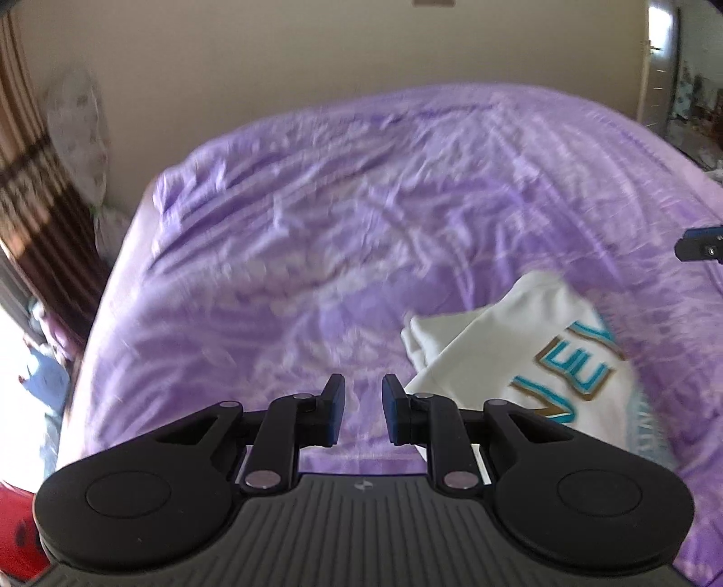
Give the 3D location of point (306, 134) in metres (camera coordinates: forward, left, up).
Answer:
(0.817, 0.147, 0.452)

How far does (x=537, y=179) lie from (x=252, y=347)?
0.60m

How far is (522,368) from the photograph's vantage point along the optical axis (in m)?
0.33

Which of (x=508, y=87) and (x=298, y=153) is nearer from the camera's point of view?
(x=298, y=153)

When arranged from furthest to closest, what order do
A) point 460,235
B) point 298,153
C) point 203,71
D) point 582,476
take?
point 203,71, point 298,153, point 460,235, point 582,476

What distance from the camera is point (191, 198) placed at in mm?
635

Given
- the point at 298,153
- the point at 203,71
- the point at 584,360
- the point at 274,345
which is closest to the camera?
the point at 584,360

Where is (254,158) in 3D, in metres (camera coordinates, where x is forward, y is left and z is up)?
(0.699, 0.245, 0.334)

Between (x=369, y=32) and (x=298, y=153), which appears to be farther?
(x=369, y=32)

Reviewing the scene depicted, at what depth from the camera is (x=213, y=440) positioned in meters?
0.07

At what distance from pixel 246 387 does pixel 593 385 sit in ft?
1.27

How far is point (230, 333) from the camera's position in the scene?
1.324 feet

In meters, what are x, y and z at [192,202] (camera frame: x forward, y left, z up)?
(0.622, 0.354, 0.212)

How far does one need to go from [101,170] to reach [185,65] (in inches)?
27.69

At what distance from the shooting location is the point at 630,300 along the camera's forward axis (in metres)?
0.39

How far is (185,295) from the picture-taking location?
1.388 ft

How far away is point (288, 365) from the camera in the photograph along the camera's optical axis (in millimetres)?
387

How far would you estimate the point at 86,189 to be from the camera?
125.1cm

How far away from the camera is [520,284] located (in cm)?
40.0

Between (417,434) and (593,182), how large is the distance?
72.9cm

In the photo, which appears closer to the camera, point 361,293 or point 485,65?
point 361,293

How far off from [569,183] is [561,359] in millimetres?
447

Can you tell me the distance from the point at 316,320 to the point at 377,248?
0.15 meters
